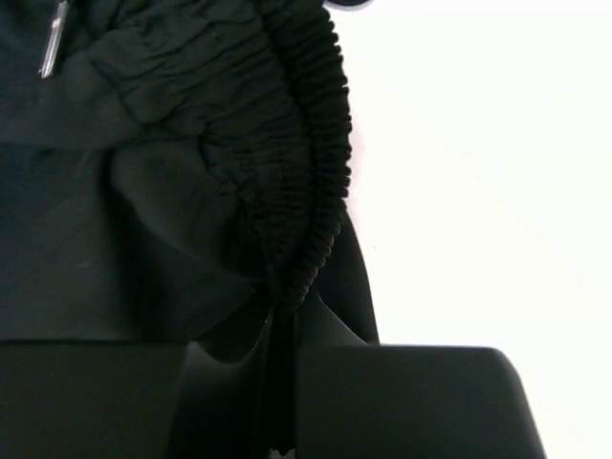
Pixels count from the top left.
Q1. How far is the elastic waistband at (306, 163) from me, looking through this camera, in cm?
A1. 11.5 cm

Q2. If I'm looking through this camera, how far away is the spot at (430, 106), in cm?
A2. 12.3 cm

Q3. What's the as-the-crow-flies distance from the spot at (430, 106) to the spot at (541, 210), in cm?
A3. 6.4 cm

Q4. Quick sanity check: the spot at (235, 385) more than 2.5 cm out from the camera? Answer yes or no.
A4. yes

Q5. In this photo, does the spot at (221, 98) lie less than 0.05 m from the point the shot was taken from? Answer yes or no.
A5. no

